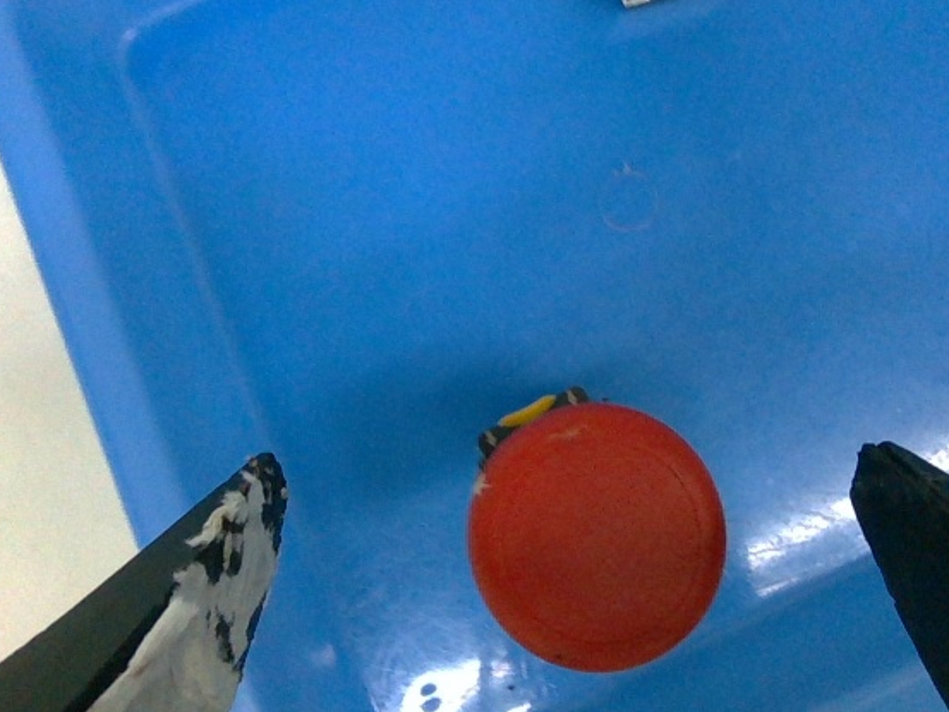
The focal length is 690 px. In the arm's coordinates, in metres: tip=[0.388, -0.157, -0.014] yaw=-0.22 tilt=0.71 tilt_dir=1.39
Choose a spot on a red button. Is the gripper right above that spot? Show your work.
Red button: at (598, 537)
Spot straight below the gripper: (573, 471)
Offset right in the image ≈ 0.003 m
Offset up in the image ≈ -0.010 m
Image right, in the arm's axes = (cos(yaw), sin(yaw)) = (cos(-0.22), sin(-0.22)) = (0.976, -0.218)
Image up, in the arm's axes = (-sin(yaw), cos(yaw)) = (0.218, 0.976)
Move = offset right × image right + offset up × image up = 0.003 × (0.976, -0.218) + (-0.010) × (0.218, 0.976) = (0.001, -0.010) m
Target = tip + move = (0.388, -0.157) + (0.001, -0.010) = (0.389, -0.167) m
Length of the move = √(0.001² + (-0.010)²) = 0.010 m
Lined up (within 0.02 m)? 0.010 < 0.02, so yes
